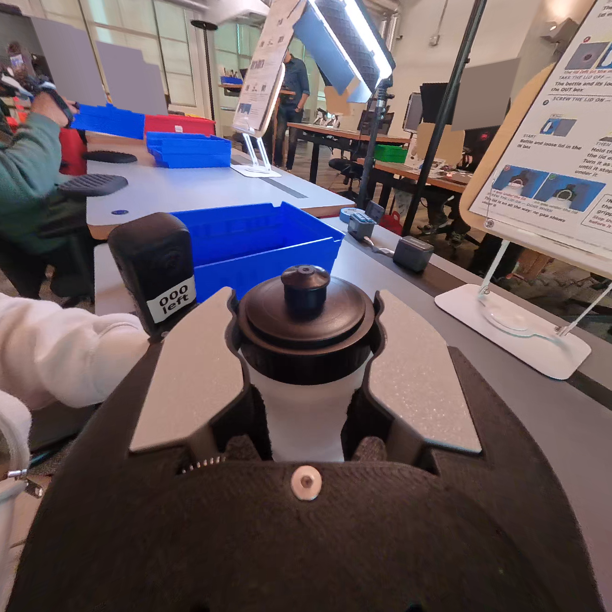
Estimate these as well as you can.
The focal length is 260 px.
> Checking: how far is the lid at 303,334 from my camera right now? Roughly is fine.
99 millimetres
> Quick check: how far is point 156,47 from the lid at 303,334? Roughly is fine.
7582 millimetres
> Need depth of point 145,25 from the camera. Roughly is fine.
4780 millimetres
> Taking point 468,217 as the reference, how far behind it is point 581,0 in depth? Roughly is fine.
2864 millimetres
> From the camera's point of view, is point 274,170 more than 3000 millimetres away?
Nope
